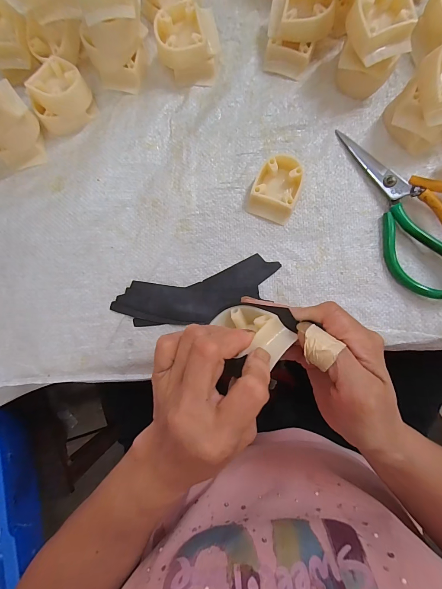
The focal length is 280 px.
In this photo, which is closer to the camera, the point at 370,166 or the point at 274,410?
the point at 370,166

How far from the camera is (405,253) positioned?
281 millimetres

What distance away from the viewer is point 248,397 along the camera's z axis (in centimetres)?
14.9

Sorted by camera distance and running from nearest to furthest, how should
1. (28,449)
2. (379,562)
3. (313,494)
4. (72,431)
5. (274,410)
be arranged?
(379,562)
(313,494)
(274,410)
(28,449)
(72,431)

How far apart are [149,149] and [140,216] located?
7.4 centimetres

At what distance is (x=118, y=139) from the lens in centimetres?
30.3

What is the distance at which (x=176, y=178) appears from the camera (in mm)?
300

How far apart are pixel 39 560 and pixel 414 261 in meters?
0.417

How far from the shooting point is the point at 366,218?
0.288 meters

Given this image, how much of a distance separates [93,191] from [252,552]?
337 millimetres

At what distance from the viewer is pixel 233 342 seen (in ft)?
0.558

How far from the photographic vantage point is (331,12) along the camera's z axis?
270mm

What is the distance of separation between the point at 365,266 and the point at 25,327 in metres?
0.351

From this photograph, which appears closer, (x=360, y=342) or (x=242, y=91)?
(x=360, y=342)

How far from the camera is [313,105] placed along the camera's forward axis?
0.984 feet

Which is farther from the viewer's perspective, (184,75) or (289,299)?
(184,75)

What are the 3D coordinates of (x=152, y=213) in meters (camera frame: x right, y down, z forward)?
(-0.073, -0.086, 0.301)

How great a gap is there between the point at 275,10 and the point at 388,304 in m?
0.315

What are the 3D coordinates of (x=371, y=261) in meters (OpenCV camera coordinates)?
(0.151, -0.033, 0.283)

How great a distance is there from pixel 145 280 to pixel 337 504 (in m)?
0.261

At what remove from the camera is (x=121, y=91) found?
0.318m

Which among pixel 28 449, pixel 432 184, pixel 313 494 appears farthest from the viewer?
pixel 28 449

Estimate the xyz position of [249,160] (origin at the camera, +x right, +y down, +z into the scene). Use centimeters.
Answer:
(3.0, -14.1, 29.8)
